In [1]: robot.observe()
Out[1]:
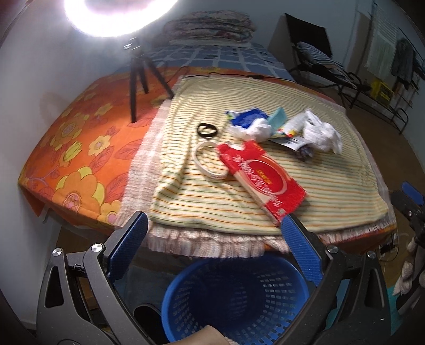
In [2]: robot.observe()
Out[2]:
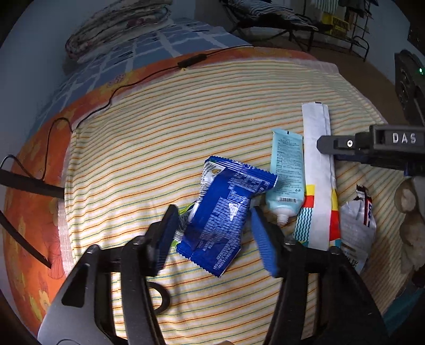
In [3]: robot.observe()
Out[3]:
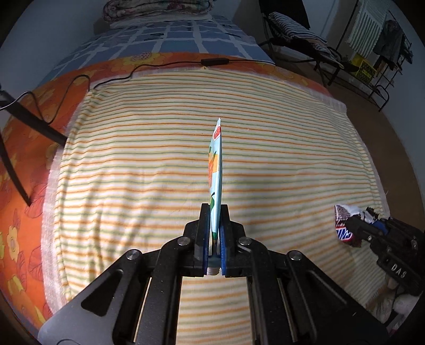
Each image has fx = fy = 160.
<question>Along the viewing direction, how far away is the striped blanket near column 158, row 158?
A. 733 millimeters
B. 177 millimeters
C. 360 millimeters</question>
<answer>B</answer>
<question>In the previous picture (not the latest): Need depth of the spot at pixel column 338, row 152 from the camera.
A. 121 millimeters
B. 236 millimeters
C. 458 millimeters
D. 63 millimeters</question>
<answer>A</answer>
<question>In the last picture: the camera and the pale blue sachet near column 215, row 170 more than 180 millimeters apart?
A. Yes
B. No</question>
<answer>B</answer>
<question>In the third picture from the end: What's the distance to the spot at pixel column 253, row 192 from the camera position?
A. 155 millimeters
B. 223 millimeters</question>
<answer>B</answer>
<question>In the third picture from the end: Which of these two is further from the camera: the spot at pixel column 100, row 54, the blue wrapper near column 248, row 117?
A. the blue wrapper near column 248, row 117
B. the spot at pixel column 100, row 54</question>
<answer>B</answer>
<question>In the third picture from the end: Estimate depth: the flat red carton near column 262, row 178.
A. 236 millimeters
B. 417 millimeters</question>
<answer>A</answer>
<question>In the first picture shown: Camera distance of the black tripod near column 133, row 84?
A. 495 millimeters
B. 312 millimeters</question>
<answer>B</answer>
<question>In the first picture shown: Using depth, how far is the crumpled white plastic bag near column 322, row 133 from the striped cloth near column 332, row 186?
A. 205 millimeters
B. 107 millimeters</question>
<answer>B</answer>
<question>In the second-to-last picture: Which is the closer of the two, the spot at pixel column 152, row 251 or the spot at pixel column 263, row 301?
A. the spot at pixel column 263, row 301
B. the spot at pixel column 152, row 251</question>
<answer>B</answer>
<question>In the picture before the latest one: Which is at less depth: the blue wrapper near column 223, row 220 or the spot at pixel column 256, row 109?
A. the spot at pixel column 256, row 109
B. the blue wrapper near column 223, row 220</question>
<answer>B</answer>
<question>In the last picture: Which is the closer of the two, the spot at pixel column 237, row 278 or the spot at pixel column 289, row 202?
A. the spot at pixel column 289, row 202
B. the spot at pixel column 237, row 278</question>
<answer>B</answer>
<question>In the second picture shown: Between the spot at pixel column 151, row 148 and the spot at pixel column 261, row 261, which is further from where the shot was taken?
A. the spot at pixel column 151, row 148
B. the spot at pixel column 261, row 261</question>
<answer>A</answer>
